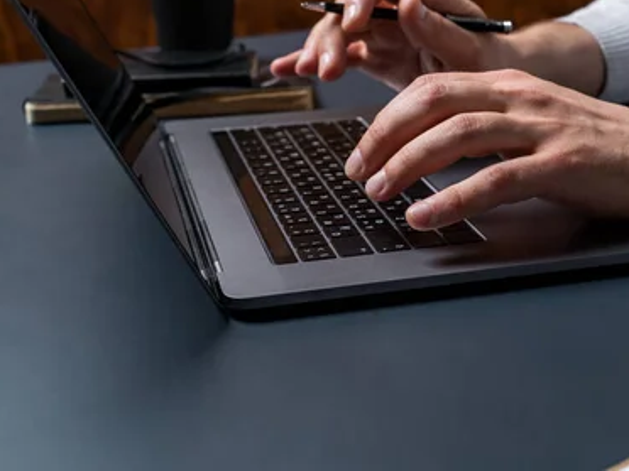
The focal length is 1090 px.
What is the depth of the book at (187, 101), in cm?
106.2
